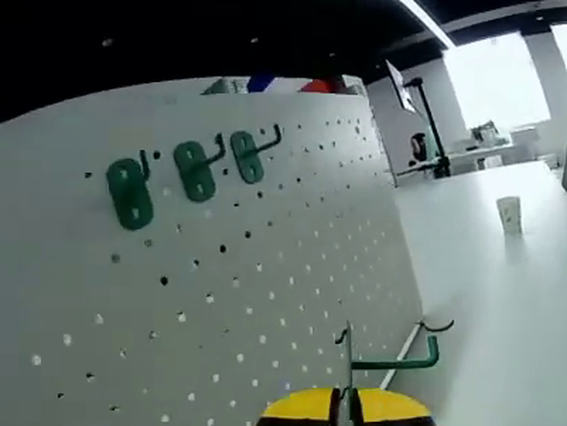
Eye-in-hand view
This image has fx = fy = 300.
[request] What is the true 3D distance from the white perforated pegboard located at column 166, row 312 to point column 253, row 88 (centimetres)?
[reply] 401.9
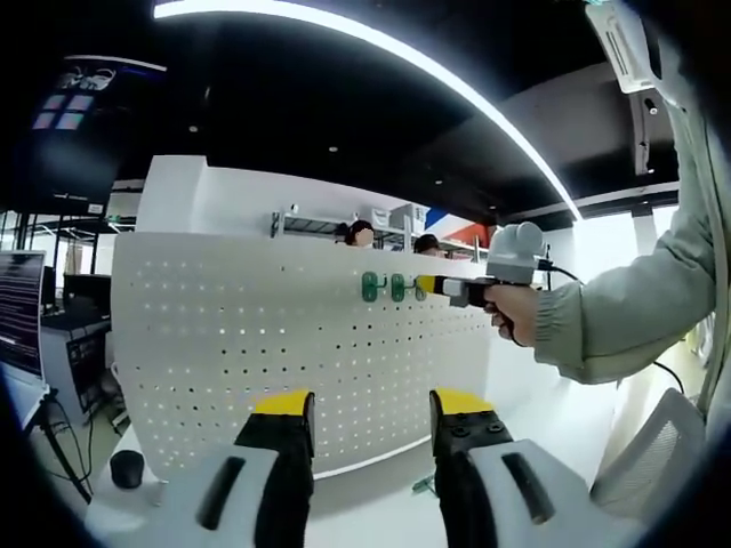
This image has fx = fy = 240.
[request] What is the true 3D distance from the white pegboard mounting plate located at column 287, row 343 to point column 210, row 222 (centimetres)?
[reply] 267.7
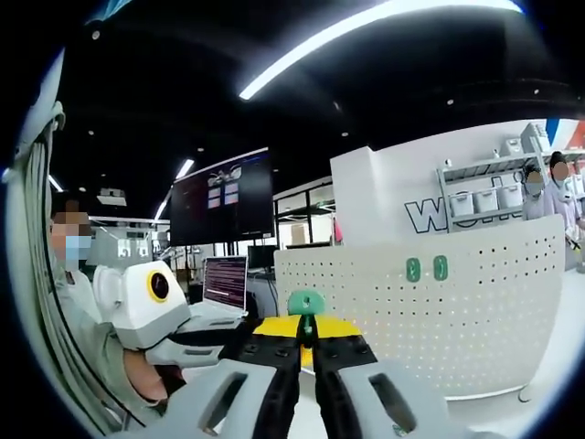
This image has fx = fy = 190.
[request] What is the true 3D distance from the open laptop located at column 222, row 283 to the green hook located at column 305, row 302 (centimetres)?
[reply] 79.9
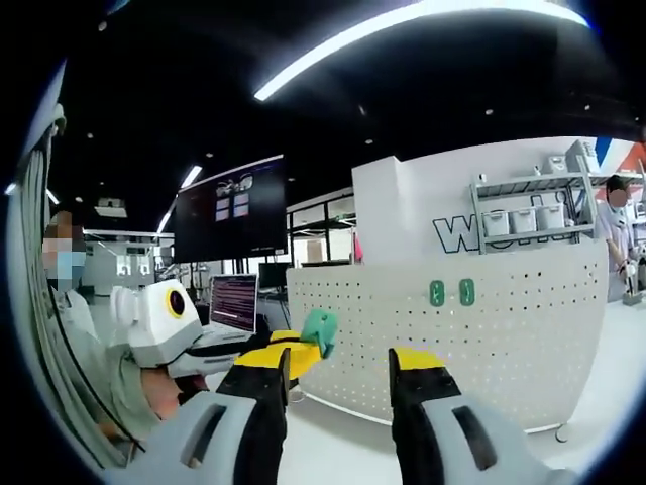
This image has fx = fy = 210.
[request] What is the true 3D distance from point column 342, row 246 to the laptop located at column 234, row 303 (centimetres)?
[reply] 334.1
